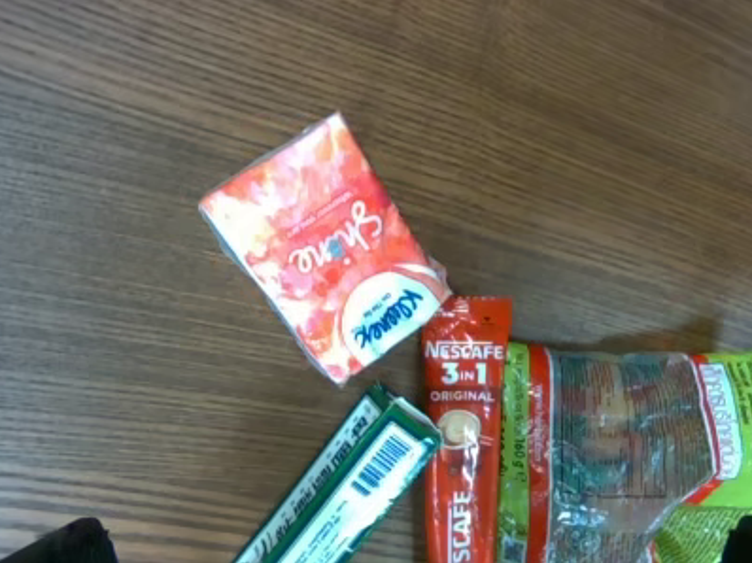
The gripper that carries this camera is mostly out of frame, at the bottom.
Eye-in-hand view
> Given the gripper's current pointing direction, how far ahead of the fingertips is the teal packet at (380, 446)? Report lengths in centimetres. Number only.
10.0
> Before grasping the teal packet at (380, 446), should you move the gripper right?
no
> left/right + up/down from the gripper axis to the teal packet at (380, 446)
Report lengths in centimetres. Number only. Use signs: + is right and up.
-1.4, -5.5
